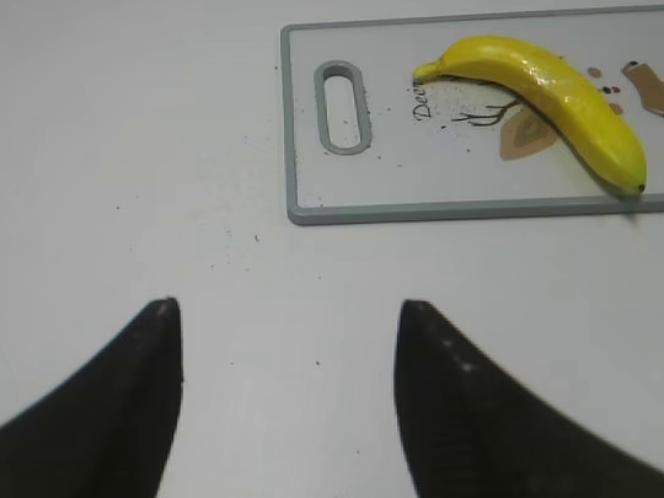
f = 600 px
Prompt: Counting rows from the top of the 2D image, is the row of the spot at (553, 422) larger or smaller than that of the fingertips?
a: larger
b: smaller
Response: a

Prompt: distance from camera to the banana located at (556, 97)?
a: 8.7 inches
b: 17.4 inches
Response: b

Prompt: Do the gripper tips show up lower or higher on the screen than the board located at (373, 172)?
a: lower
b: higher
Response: a

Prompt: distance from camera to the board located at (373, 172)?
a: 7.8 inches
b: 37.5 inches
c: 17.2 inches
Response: c

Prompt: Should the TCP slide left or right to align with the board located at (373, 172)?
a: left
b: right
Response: b

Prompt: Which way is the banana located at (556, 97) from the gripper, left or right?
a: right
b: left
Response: a

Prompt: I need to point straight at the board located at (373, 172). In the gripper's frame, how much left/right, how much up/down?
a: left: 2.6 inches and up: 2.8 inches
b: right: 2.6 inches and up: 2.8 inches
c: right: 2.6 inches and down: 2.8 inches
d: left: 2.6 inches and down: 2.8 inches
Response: c

